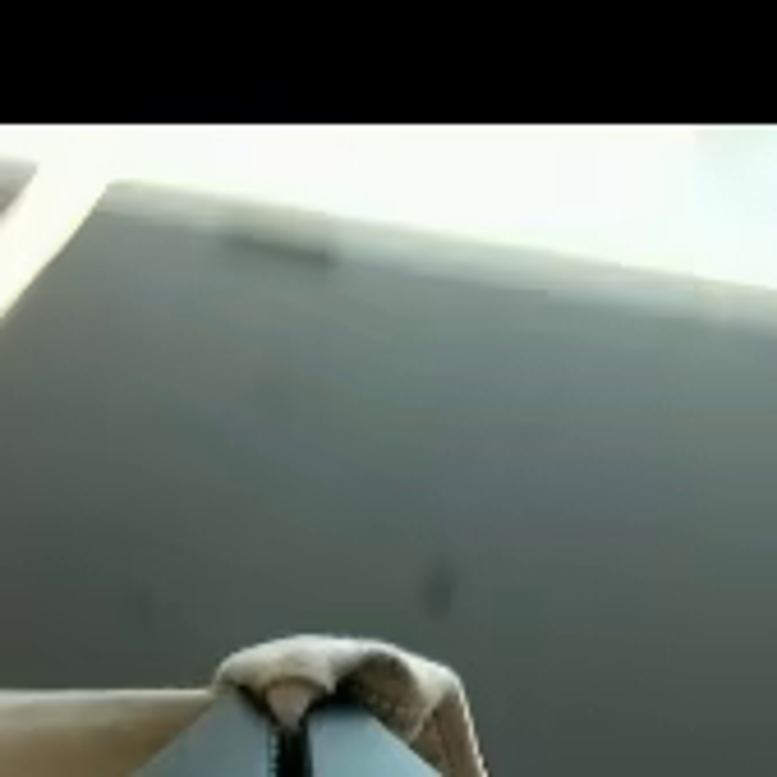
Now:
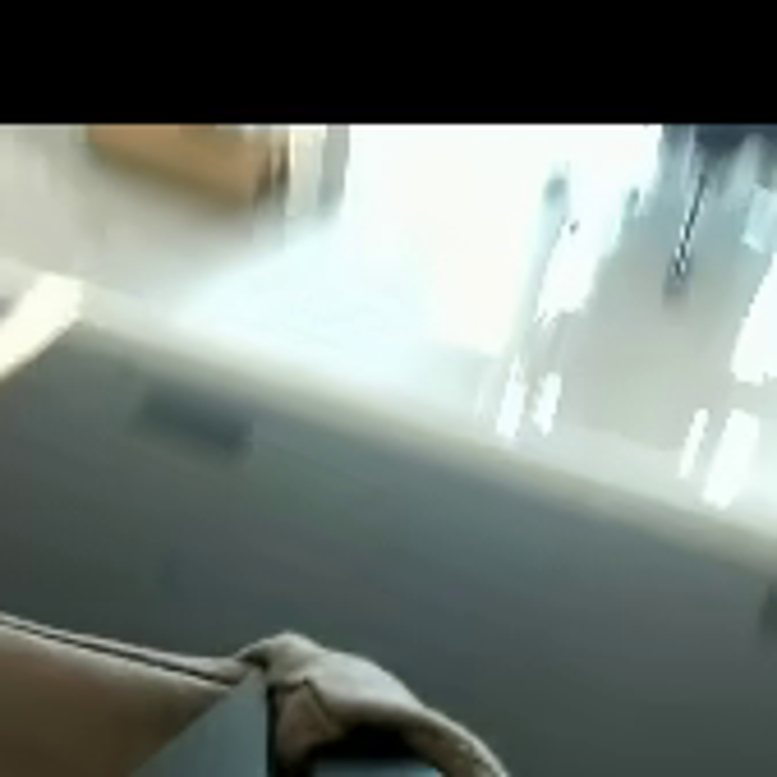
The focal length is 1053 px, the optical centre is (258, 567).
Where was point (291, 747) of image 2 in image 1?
on the gripper
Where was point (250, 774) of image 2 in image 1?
on the gripper
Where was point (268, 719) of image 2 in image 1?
on the gripper
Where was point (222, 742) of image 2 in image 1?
on the gripper
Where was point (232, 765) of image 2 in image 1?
on the gripper
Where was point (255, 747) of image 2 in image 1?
on the gripper
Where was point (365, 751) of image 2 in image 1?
on the gripper
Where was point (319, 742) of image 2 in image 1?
on the gripper
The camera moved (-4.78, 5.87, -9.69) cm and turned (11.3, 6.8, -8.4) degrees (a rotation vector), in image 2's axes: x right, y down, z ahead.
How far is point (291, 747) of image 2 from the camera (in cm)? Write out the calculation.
Match in image 1: it moves with the camera, so can't triangulate
Depth by eye ≈ 13.9 cm
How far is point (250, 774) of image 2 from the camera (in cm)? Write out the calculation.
Match in image 1: it moves with the camera, so can't triangulate
Depth by eye ≈ 12.5 cm
